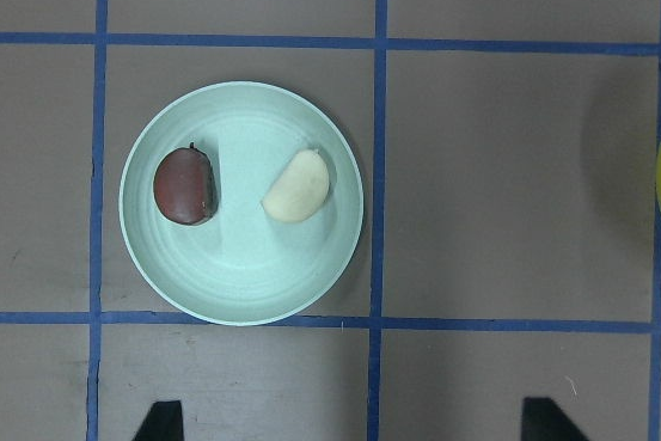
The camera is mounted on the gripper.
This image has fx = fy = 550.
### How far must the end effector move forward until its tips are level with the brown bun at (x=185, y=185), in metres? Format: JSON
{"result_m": 0.282}

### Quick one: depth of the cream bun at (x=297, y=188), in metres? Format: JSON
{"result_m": 0.441}

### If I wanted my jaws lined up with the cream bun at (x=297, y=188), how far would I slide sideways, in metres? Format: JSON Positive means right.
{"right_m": -0.020}

